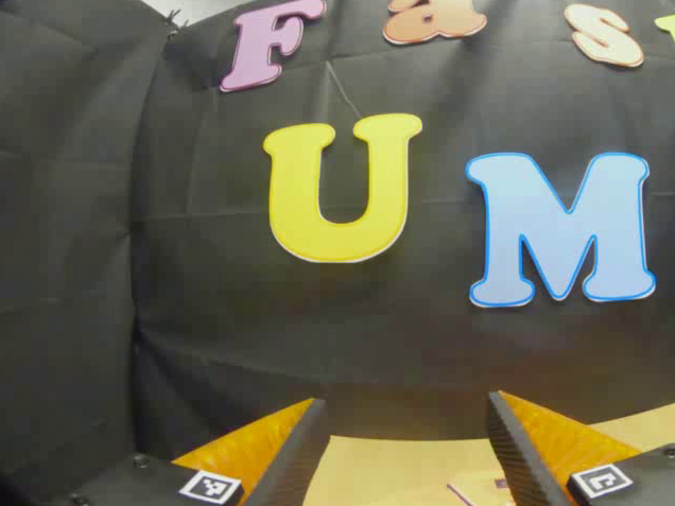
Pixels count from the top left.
How far does the camera sit from the point at <478, 478>? Answer: 45.5 centimetres
Is it the point at <503, 208> or the point at <334, 57> that's farther from the camera? Answer: the point at <334, 57>
What depth does the camera see the point at <145, 246> at? Answer: 83.0 centimetres
Which object has the greater depth, the point at <135, 226> or the point at <451, 68>? Answer: the point at <135, 226>
I'd like the distance from the camera to the point at <259, 312>. Answer: 73.8 centimetres
